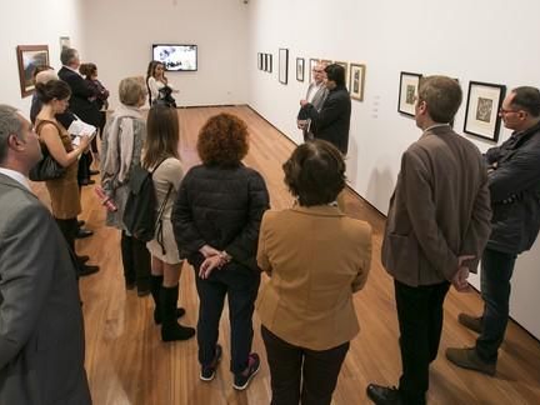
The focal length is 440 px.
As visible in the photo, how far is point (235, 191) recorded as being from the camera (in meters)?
2.01

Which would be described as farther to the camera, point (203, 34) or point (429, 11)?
point (203, 34)

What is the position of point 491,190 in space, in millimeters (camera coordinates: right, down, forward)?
(1238, -66, 2475)

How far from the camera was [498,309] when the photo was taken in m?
2.59

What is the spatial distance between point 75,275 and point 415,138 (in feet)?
12.2

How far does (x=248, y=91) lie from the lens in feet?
46.0

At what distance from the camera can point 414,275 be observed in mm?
2066

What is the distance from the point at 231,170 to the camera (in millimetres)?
2037

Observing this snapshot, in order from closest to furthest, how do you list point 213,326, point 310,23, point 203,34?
point 213,326, point 310,23, point 203,34

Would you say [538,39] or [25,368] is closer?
[25,368]

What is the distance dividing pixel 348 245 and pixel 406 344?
0.96 meters

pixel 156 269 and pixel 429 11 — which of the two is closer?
pixel 156 269

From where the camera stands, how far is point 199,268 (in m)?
2.21

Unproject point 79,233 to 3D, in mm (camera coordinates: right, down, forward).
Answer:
(-1992, 320, 4572)

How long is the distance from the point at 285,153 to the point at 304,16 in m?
2.44

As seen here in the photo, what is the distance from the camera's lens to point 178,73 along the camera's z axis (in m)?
13.3

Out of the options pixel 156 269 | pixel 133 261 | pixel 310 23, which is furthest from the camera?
pixel 310 23

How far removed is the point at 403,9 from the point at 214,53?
32.3ft

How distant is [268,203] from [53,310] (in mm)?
1056

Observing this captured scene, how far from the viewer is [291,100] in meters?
9.12

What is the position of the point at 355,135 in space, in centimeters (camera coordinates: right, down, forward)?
(114, -89, 588)

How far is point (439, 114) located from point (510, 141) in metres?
0.87

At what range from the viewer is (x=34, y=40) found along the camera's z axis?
6.82 meters
